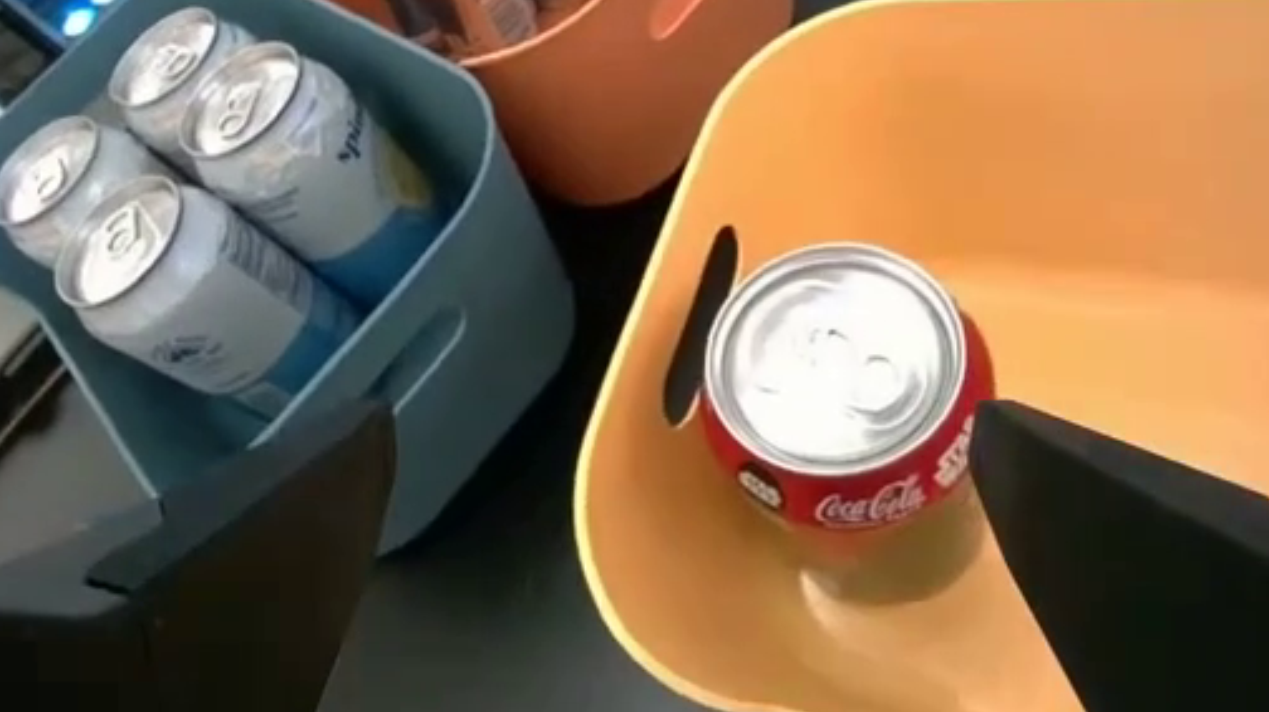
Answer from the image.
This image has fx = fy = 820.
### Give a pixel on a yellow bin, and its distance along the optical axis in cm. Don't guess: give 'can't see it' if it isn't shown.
column 1207, row 167, 22.4 cm

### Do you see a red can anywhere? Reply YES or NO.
YES

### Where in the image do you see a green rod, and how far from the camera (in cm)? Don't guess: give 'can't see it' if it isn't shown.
can't see it

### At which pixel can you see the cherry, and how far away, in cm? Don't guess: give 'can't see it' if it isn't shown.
can't see it

